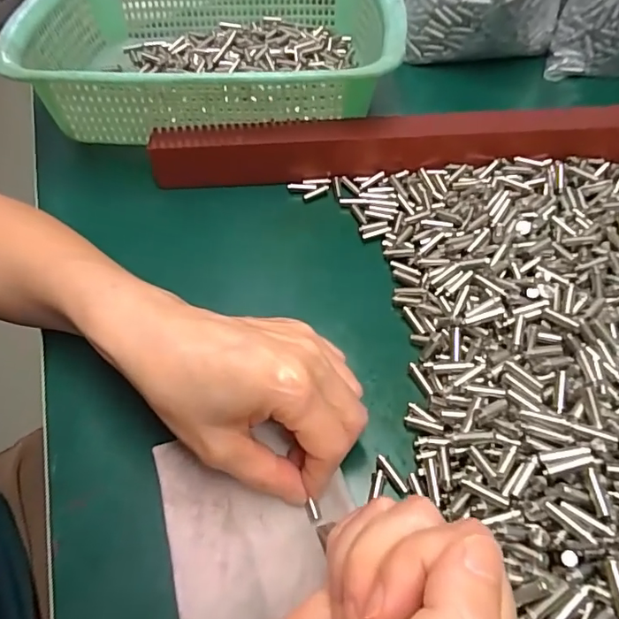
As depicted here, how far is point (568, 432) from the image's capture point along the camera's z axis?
234 millimetres

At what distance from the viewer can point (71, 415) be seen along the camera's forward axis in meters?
0.277

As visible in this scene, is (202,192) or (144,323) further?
(202,192)

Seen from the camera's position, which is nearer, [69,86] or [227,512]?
[227,512]

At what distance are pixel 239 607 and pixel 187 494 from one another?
0.181ft

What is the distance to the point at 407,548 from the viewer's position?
0.495ft

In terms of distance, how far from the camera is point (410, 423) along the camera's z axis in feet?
0.875

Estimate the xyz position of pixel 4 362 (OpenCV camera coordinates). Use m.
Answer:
(-0.499, 0.085, 0.827)

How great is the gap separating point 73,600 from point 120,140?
1.003ft

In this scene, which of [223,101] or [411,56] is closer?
[223,101]

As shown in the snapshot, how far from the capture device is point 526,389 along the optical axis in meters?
0.254

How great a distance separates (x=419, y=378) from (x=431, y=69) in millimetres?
343

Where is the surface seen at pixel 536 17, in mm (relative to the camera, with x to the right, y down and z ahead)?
(198, -257, 434)

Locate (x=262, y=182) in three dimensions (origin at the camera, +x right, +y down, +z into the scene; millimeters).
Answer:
(-37, -98, 384)

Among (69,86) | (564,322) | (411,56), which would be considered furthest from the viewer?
(411,56)

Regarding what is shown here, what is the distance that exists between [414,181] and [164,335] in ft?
0.765

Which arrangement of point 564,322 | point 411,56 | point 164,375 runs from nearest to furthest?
1. point 164,375
2. point 564,322
3. point 411,56

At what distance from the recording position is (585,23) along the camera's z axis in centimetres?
43.2

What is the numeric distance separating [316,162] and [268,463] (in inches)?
9.15

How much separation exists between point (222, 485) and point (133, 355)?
0.082 metres

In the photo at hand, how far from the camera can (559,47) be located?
454mm

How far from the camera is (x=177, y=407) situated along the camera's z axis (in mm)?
214

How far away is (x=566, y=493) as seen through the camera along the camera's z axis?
0.218 m
